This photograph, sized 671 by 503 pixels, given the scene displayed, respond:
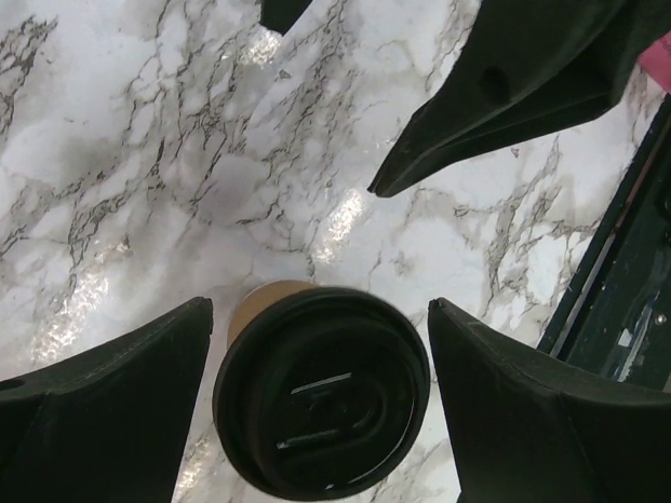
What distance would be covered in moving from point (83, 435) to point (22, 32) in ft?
0.72

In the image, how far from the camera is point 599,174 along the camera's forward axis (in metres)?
0.36

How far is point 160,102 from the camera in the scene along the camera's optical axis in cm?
22.9

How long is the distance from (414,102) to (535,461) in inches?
10.16

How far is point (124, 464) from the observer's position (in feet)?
0.29

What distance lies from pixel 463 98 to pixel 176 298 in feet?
0.62

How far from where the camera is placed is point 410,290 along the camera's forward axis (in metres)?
0.29

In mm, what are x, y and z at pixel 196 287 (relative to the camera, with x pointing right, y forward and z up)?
(-78, 238, -20)

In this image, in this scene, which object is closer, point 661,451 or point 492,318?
point 661,451

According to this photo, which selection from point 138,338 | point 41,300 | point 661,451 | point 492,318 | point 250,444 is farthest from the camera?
point 492,318

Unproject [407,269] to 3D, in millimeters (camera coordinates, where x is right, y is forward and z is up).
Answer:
(49, 289, -12)

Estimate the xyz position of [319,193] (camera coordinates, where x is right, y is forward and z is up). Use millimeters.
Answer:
(-10, 264, 36)

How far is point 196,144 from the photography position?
0.775ft

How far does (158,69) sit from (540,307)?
1.036ft

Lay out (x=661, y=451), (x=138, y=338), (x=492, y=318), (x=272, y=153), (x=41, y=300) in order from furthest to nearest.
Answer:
(x=492, y=318) > (x=272, y=153) > (x=41, y=300) > (x=138, y=338) > (x=661, y=451)

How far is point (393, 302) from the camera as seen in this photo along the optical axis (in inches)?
11.23

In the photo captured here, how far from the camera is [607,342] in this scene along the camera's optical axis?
0.36 meters

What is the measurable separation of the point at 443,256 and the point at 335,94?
132 mm

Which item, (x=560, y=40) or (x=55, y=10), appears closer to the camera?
(x=560, y=40)

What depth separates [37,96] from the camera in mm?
208

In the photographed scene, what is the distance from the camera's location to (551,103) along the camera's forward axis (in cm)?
11.6

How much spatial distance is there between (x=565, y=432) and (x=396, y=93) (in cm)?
25.8

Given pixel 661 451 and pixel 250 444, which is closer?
pixel 661 451
